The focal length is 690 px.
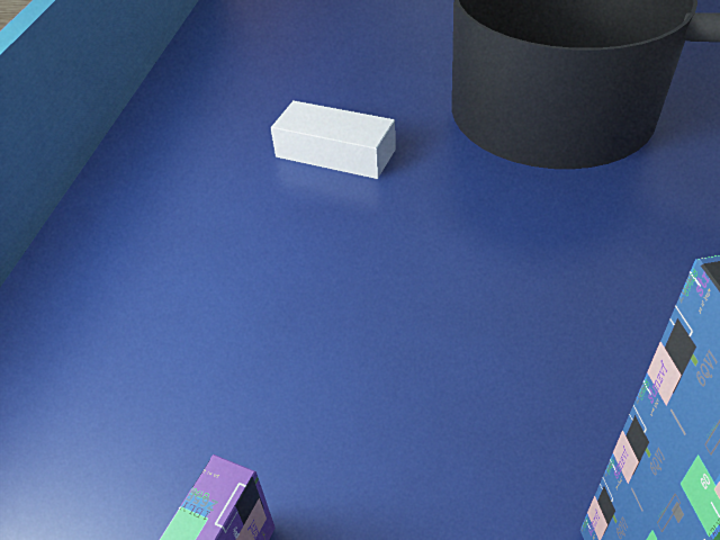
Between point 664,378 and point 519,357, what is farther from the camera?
point 519,357

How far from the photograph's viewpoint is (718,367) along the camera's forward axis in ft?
0.735

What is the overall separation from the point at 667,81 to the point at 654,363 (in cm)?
39.1

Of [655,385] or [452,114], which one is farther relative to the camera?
[452,114]

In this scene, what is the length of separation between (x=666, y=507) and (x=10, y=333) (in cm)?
44.6

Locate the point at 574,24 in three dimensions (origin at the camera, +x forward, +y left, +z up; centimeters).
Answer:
(70.0, -21.8, 25.0)

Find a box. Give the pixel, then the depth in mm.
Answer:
(334, 138), 594 mm

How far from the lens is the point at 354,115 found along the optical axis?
61.7 cm

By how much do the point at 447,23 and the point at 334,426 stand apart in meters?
0.541

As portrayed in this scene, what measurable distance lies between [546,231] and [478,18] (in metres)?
0.251

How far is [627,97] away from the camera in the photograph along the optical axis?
55.3 cm

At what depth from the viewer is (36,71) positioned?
563 millimetres

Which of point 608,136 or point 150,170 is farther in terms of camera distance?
point 150,170

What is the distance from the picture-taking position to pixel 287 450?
427 millimetres

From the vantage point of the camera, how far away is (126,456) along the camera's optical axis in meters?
0.430

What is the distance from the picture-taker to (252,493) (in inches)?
13.64

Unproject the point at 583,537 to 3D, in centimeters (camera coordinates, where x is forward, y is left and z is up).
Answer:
(37.9, -12.3, -14.7)

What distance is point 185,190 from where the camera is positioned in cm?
60.9
